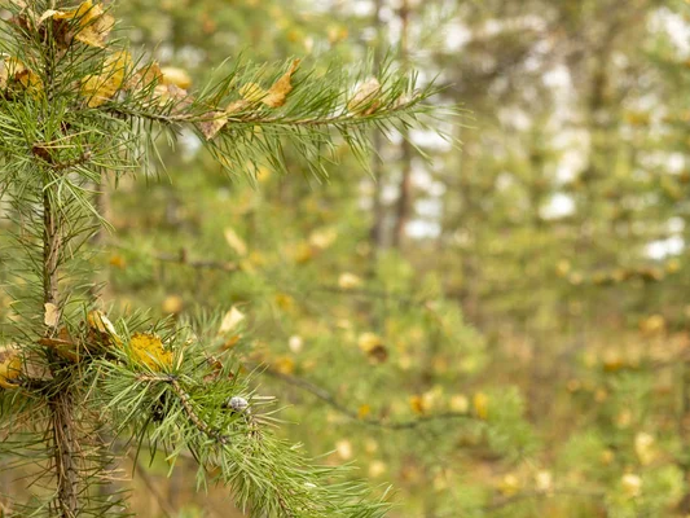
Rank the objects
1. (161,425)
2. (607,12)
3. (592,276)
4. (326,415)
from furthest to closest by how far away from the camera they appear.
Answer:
(607,12), (592,276), (326,415), (161,425)

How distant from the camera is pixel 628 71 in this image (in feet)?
21.5

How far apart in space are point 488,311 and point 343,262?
291 centimetres

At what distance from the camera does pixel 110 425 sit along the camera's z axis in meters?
0.75

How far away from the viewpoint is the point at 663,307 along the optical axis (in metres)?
4.63

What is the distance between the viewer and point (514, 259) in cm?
612

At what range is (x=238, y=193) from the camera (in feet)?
8.72

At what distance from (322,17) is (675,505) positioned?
136 inches

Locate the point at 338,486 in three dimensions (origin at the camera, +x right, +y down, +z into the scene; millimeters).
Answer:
(-8, 262, 710)

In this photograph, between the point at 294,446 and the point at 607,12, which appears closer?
the point at 294,446

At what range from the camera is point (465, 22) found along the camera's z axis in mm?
5633

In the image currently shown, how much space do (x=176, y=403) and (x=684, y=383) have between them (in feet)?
12.2

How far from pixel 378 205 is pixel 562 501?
7.70 feet

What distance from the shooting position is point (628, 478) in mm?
1675

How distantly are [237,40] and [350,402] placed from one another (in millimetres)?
2398

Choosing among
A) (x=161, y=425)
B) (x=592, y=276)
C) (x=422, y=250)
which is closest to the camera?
(x=161, y=425)

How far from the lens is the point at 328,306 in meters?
2.68

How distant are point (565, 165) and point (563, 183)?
741 millimetres

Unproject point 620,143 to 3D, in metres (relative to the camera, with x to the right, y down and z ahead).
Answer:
(2.70, -1.14, 6.10)

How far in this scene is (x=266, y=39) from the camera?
132 inches

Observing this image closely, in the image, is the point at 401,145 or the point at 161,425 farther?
the point at 401,145

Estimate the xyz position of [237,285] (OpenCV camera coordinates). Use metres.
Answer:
(-0.29, 0.07, 1.65)

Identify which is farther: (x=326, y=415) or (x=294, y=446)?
(x=326, y=415)
